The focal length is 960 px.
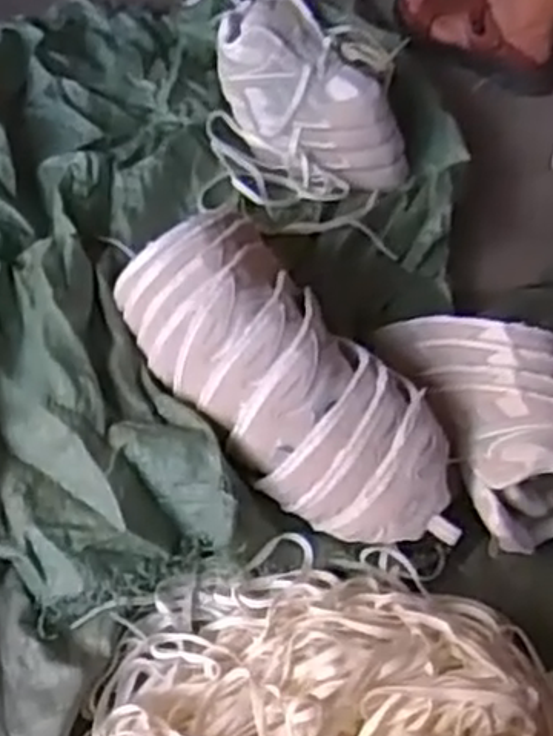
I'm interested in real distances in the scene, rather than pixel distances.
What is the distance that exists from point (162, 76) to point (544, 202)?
0.56 m

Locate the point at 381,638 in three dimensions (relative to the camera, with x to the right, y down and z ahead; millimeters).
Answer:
(87, 221, 772)

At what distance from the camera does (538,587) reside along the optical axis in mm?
1008

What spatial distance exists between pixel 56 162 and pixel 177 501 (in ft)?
1.81

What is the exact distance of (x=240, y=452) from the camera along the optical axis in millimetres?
939

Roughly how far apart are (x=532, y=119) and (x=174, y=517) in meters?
0.87

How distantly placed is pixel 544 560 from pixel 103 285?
0.57m

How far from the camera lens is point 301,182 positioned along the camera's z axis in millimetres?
1329

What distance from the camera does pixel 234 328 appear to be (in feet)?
3.04

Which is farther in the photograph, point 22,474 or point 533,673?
point 22,474

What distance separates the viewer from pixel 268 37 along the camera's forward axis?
1.29 meters

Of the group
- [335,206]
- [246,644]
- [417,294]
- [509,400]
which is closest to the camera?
[246,644]

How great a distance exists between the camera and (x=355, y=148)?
1.32 meters

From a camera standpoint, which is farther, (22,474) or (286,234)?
(286,234)

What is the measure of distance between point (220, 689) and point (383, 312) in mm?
523

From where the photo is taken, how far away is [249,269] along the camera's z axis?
3.216ft

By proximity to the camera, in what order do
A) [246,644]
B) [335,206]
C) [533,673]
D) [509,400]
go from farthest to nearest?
[335,206], [509,400], [246,644], [533,673]

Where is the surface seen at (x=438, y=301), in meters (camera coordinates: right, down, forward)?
(0.184, -0.072, 1.150)

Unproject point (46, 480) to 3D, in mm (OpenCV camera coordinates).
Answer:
(-222, 108, 909)

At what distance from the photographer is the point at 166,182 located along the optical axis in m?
1.25

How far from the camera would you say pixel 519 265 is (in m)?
1.27

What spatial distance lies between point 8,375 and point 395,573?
458 mm

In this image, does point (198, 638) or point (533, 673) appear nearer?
point (533, 673)
